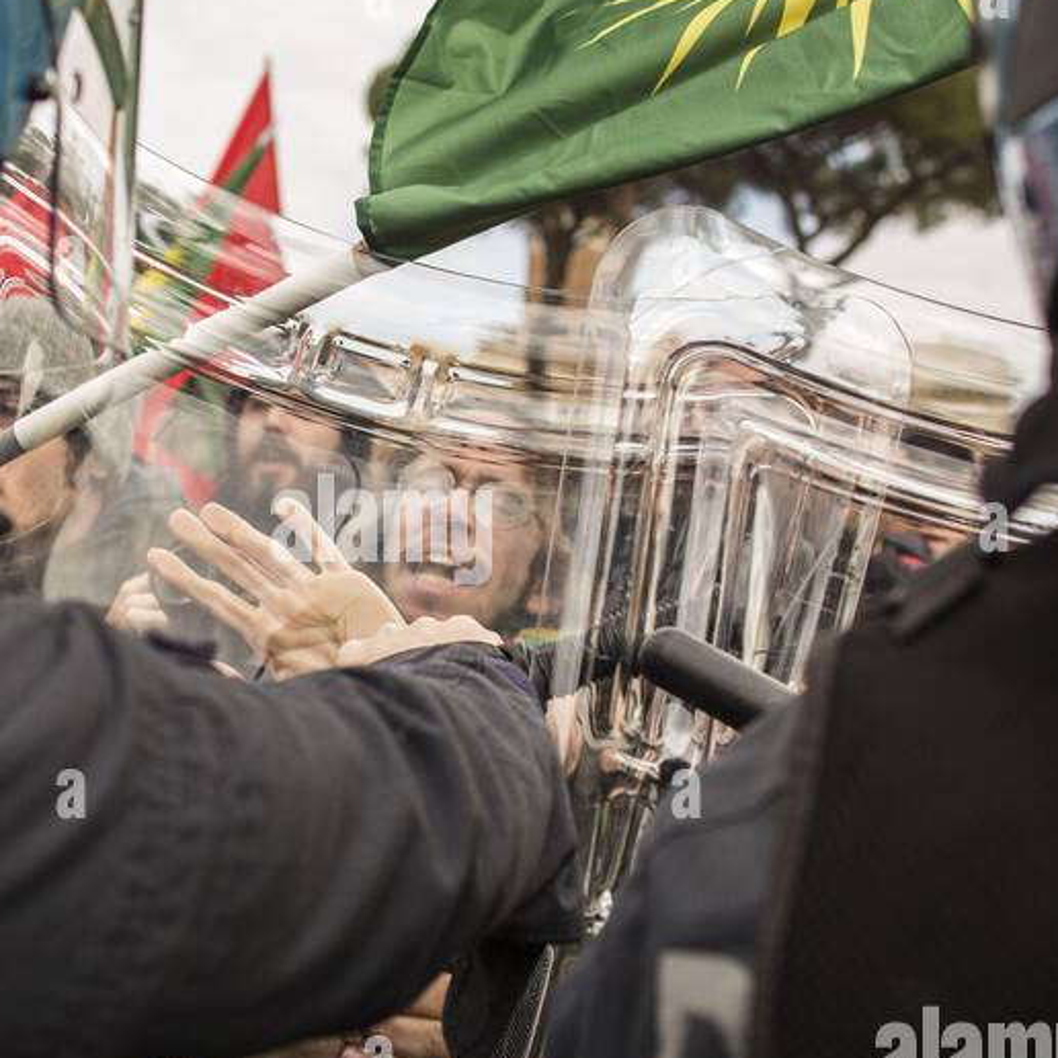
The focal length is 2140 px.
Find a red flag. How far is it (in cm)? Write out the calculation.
Location: (224, 255)
Endpoints: (160, 462), (267, 62)
Size in the image = sqrt((267 - 160)^2 + (462 - 62)^2) = 414 px
Real size: about 60.0 cm
Depth = focal length * real size / size in the image = 2140 * 60.0 / 414 = 310.1 cm
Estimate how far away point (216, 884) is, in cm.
160.9
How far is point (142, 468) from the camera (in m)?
2.861
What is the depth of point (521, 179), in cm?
322.8
